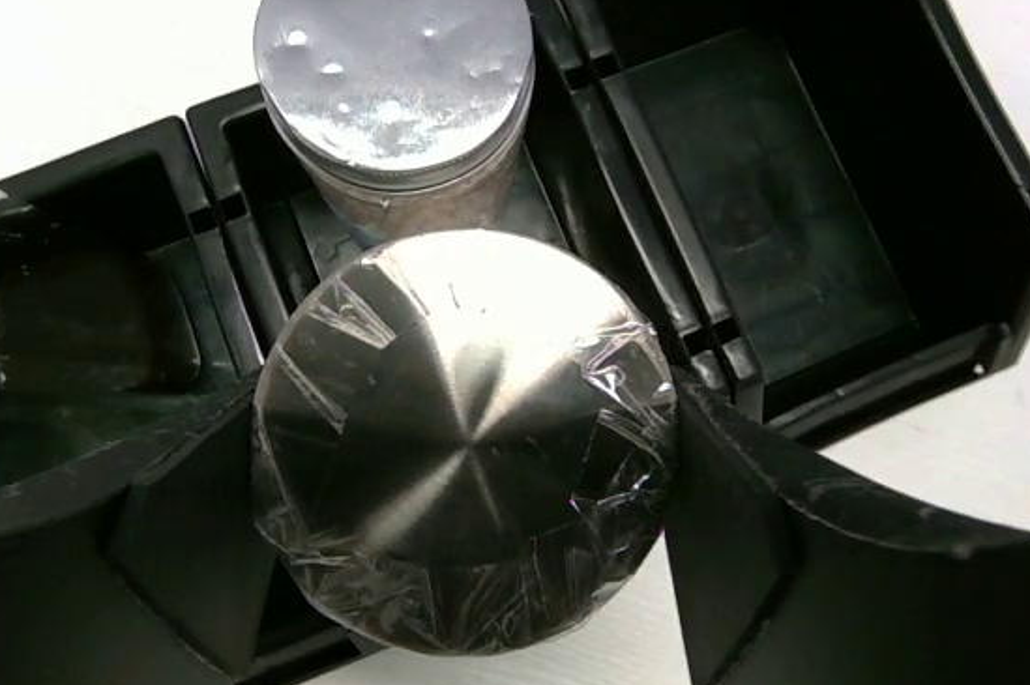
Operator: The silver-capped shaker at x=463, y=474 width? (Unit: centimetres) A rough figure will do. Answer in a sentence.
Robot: In reality, the silver-capped shaker at x=463, y=474 is 7 centimetres wide.
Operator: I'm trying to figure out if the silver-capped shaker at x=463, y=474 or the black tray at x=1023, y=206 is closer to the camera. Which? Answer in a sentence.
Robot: Between the silver-capped shaker at x=463, y=474 and the black tray at x=1023, y=206, the lens is nearest to the silver-capped shaker.
